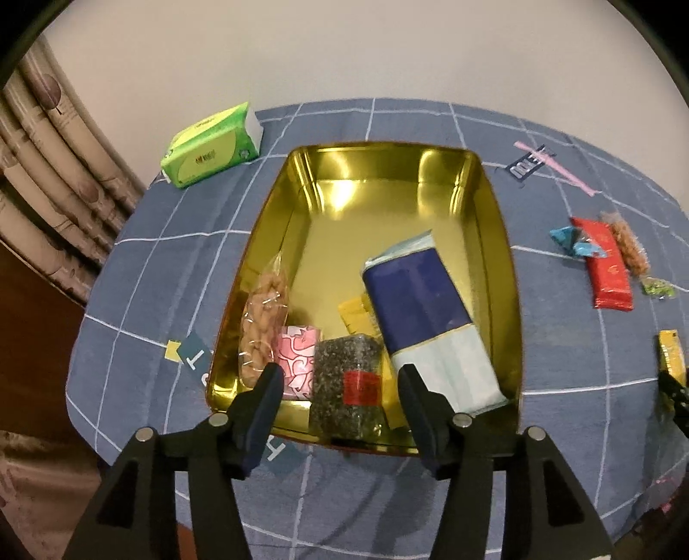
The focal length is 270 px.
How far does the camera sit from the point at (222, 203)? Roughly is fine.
27 centimetres.
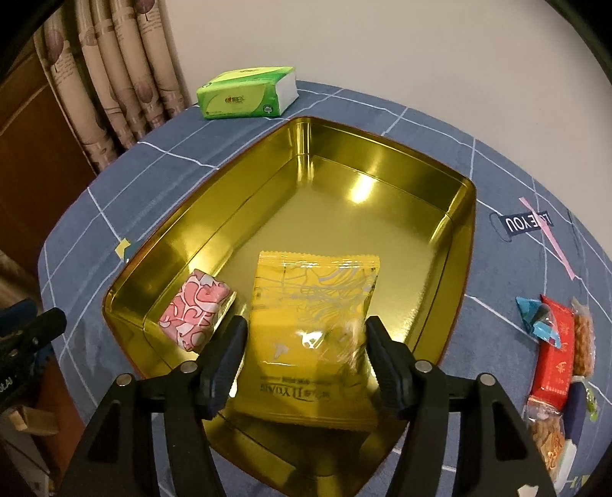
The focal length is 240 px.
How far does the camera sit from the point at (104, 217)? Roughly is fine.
21 centimetres.
